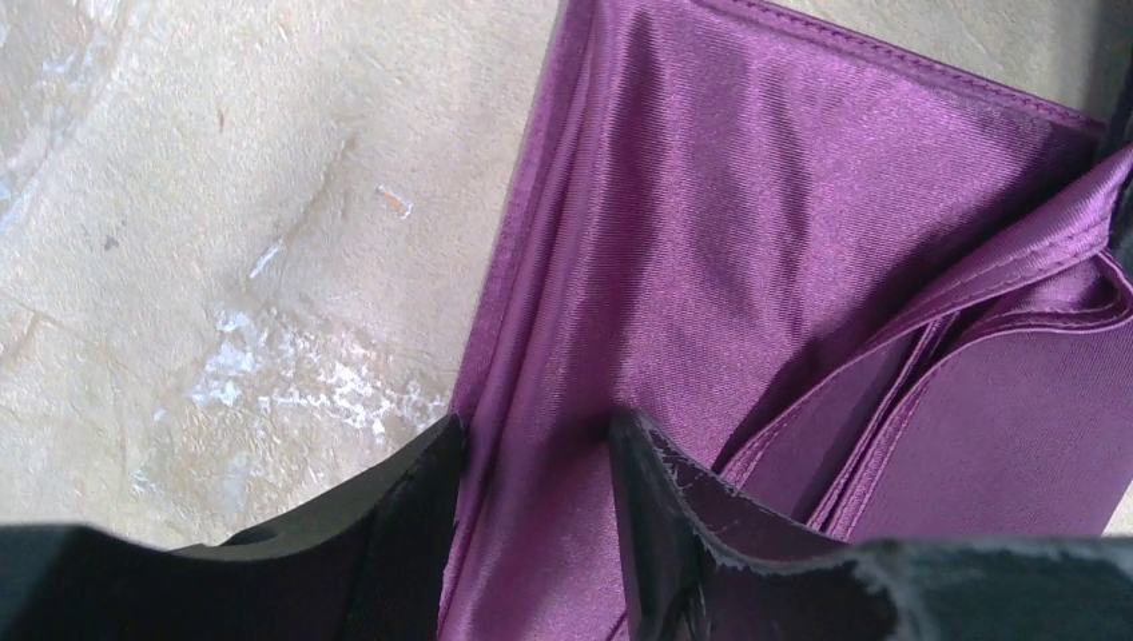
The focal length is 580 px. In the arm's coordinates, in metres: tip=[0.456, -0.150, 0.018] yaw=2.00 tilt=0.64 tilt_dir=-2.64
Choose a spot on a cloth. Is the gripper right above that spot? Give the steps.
Cloth: pixel (804, 273)
Where the gripper would land: (545, 423)
Gap right in the image ~ 0.064 m
Gap up in the image ~ 0.039 m
Image right, in the arm's axes = (cos(yaw), sin(yaw)) = (cos(2.00), sin(2.00)) = (-0.416, 0.909)
Image up, in the arm's axes = (-sin(yaw), cos(yaw)) = (-0.909, -0.416)
Move = gap right * image right + gap up * image up = 0.064 * (-0.416, 0.909) + 0.039 * (-0.909, -0.416) = (-0.062, 0.042) m
New position = tip + move = (0.456, -0.150) + (-0.062, 0.042) = (0.394, -0.108) m
Distance to move = sqrt((-0.062)**2 + 0.042**2) = 0.075 m
Lined up (within 0.02 m)? 0.075 >= 0.02, so no
